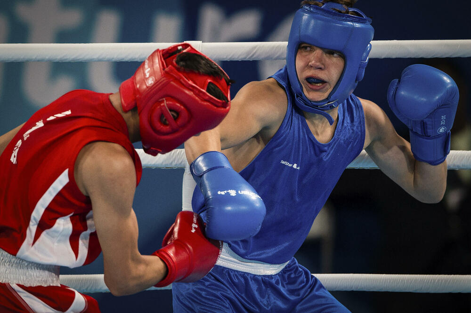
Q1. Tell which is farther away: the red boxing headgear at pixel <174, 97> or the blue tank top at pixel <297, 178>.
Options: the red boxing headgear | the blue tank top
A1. the blue tank top

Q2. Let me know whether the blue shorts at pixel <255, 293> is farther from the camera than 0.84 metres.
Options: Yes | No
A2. Yes

